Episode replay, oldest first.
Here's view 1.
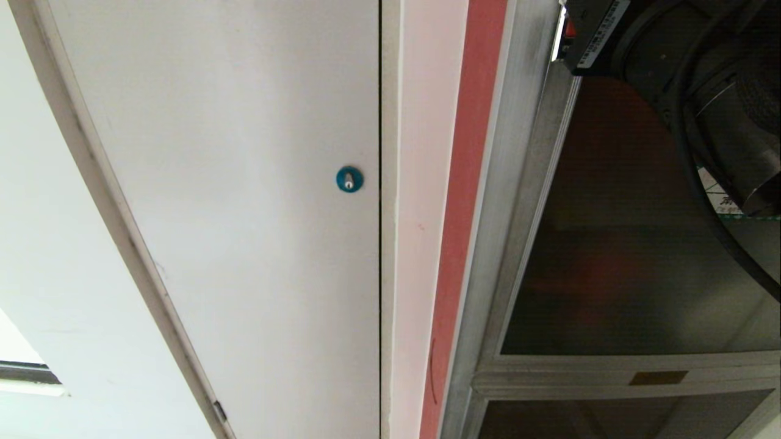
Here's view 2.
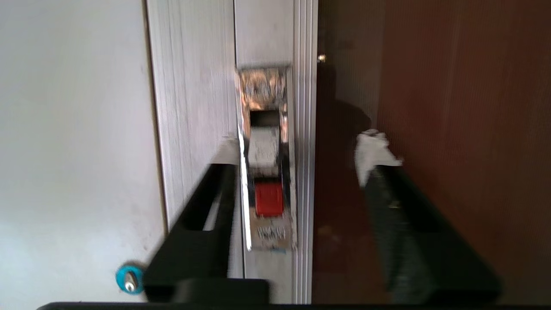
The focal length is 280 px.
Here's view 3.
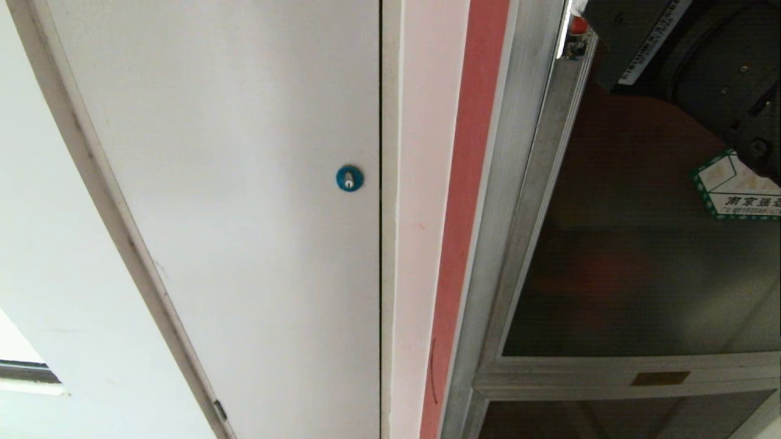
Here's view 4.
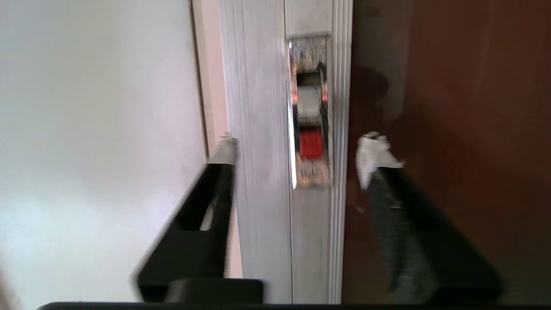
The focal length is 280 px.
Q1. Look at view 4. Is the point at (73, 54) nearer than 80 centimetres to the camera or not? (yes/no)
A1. yes

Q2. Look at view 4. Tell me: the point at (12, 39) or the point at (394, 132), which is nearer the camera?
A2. the point at (394, 132)

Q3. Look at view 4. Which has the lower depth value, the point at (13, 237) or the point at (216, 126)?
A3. the point at (216, 126)

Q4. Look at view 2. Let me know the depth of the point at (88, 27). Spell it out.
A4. thirty-three centimetres

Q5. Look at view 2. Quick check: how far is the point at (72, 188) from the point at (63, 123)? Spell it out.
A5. nine centimetres

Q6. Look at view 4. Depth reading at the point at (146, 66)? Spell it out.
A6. thirty-nine centimetres

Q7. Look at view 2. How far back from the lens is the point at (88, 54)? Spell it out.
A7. thirty-four centimetres

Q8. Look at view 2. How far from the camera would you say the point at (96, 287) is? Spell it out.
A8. forty-one centimetres

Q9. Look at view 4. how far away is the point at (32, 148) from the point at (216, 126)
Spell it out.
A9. thirty-two centimetres

